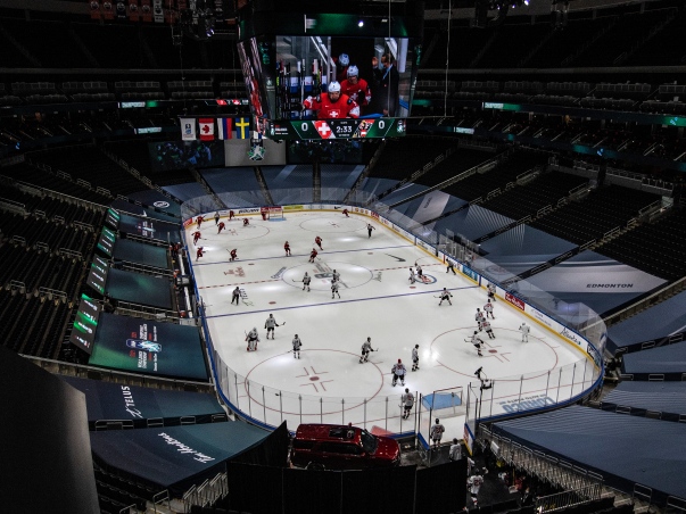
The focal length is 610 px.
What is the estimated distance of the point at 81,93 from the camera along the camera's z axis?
48790 mm

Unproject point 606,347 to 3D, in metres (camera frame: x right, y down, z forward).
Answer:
(10.18, 3.49, 23.20)

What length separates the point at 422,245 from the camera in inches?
1534

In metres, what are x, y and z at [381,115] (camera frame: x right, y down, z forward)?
(1.62, -5.90, 25.47)

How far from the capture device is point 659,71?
38.4m

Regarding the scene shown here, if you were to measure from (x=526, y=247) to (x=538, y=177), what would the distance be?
1115cm

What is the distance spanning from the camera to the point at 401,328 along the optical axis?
1031 inches

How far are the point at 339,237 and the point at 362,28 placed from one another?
781 inches

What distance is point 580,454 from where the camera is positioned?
14658 millimetres

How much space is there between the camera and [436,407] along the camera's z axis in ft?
61.1

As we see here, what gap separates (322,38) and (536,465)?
17358mm

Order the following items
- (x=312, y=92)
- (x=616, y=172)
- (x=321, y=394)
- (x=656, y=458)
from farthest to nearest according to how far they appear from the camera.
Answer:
(x=616, y=172) → (x=312, y=92) → (x=321, y=394) → (x=656, y=458)

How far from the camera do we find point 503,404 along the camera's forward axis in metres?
19.5

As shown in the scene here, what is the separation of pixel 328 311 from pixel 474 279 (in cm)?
885

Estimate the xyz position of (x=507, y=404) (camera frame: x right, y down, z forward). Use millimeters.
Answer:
(5311, 4740, 19488)

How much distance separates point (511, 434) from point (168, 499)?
885 centimetres

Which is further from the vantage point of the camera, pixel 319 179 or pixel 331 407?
pixel 319 179

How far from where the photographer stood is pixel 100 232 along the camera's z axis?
3555cm

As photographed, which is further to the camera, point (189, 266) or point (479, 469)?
point (189, 266)

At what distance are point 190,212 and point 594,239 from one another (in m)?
28.5

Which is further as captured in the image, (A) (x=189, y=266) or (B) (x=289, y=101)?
(A) (x=189, y=266)

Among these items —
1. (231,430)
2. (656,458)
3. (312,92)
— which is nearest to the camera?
(656,458)

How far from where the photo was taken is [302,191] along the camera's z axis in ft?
166
